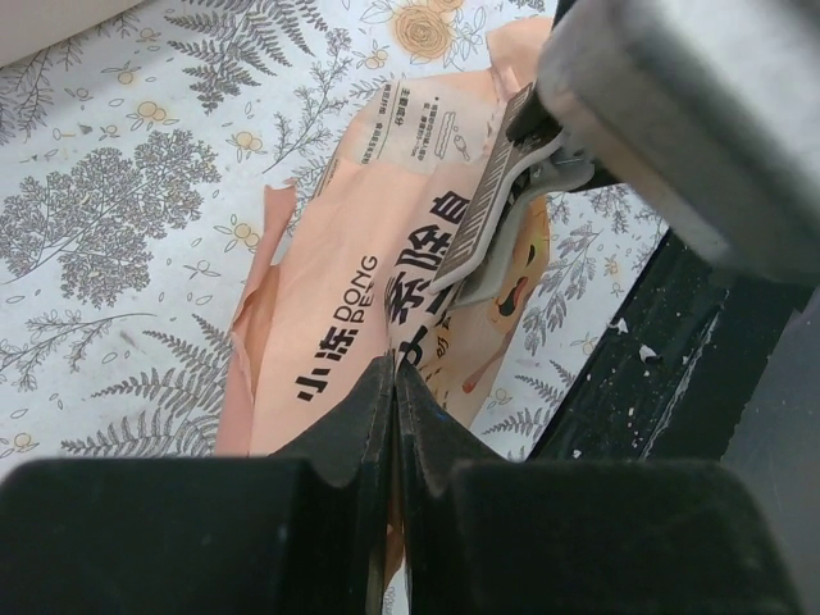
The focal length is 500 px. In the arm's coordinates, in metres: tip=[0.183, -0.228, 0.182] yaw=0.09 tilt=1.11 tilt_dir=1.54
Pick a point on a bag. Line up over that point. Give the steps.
Bag: pixel (333, 320)
Where the gripper would land: (335, 398)
Error right in the picture ≈ -0.015 m
Error up in the picture ≈ 0.021 m
Picture right, in the arm's axes = (cos(yaw), sin(yaw)) = (cos(0.09), sin(0.09)) = (0.996, 0.090)
Picture up, in the arm's axes = (-sin(yaw), cos(yaw)) = (-0.090, 0.996)
Move = error right × picture right + error up × picture up = -0.015 × (0.996, 0.090) + 0.021 × (-0.090, 0.996) = (-0.017, 0.020) m
Target = tip + move = (0.183, -0.228) + (-0.017, 0.020) = (0.166, -0.208) m
Length of the move = √((-0.017)² + 0.020²) = 0.026 m
Lined up before the move (within 0.02 m)? 0.026 ≥ 0.02, so no
